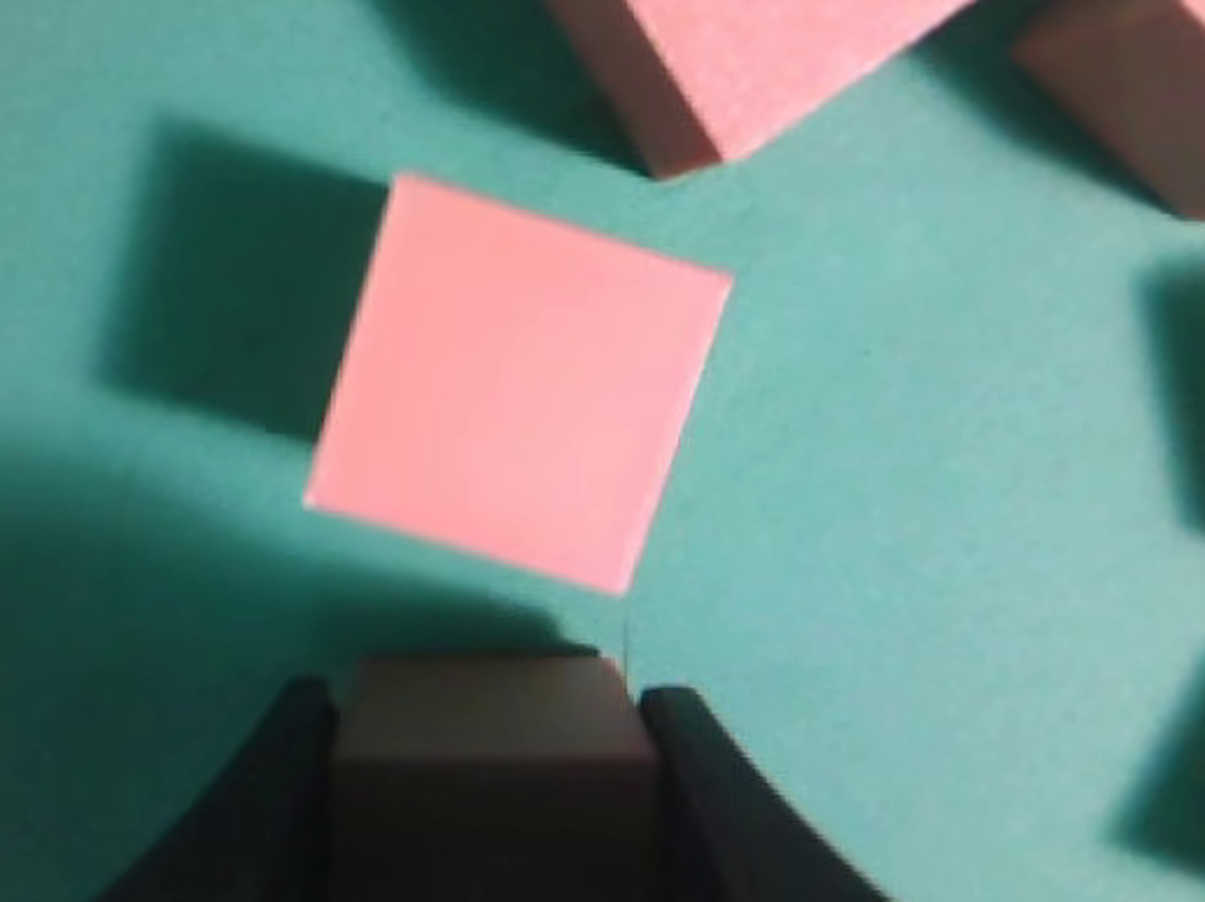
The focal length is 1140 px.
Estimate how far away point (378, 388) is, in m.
0.098
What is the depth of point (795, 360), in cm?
13.1
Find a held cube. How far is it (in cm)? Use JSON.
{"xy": [490, 809], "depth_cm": 9.5}
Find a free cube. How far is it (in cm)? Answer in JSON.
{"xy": [518, 385], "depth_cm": 9.8}
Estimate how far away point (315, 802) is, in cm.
10.0
